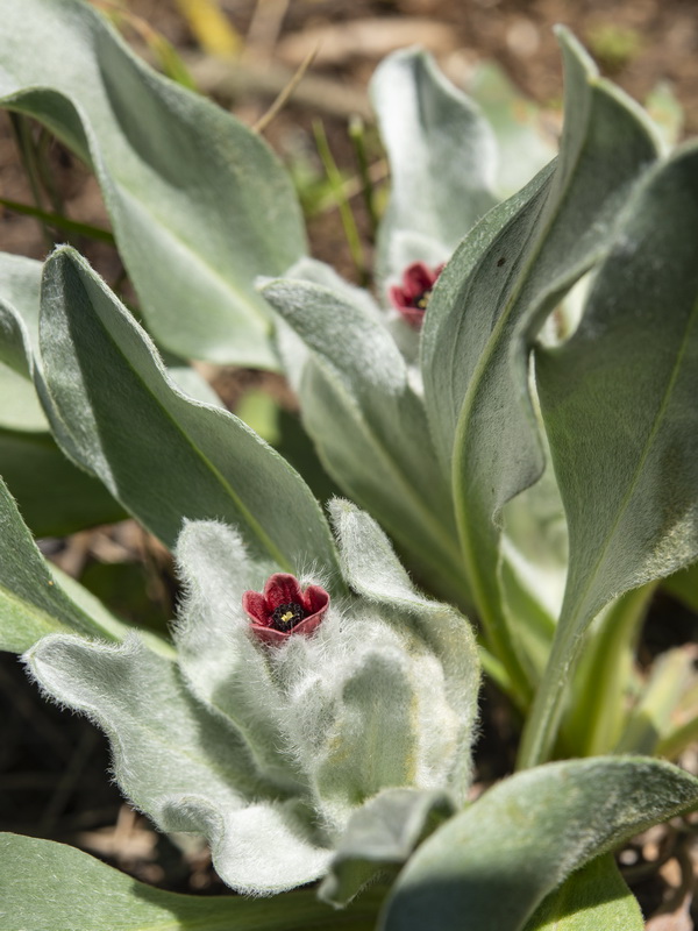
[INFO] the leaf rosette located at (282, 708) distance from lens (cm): 17.4
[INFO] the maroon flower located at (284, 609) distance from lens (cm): 17.2
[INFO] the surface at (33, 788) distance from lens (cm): 25.9
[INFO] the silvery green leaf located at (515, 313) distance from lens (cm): 16.1
